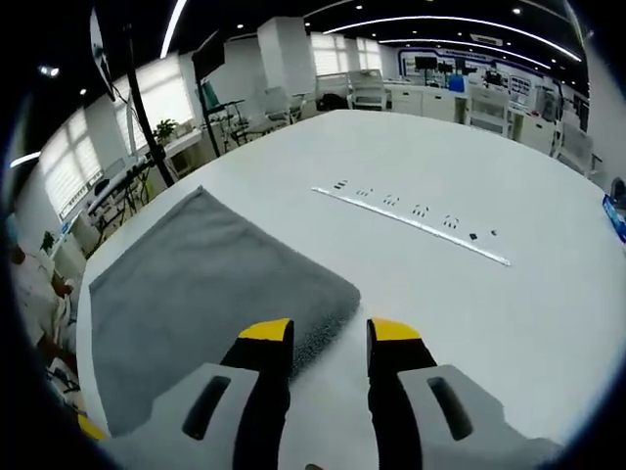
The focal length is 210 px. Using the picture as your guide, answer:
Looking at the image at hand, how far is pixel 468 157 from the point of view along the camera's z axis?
0.344 meters

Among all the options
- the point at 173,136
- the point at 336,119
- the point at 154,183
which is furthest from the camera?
the point at 173,136

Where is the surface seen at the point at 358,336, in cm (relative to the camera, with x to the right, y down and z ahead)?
(2.7, 8.3, 14.3)

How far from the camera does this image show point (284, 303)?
0.175m

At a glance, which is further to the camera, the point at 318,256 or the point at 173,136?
the point at 173,136

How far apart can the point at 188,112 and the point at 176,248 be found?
4.612 m

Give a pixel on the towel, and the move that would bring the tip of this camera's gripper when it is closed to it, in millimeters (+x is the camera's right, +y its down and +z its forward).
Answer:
(196, 294), offset (-155, 19, 65)

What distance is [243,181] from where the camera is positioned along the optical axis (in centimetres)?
39.1

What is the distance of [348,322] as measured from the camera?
0.153m

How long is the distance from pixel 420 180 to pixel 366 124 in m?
0.383

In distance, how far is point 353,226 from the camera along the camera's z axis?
239mm

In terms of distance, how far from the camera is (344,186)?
0.309m

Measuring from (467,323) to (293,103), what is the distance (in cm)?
376.2

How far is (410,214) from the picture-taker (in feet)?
0.779

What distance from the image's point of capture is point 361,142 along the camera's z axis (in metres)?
0.455

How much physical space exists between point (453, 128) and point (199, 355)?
2.544 ft

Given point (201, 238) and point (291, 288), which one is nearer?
point (291, 288)

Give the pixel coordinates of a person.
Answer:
(29, 284)

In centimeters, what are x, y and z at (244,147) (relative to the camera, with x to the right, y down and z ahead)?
(-26.2, -26.9, 61.2)
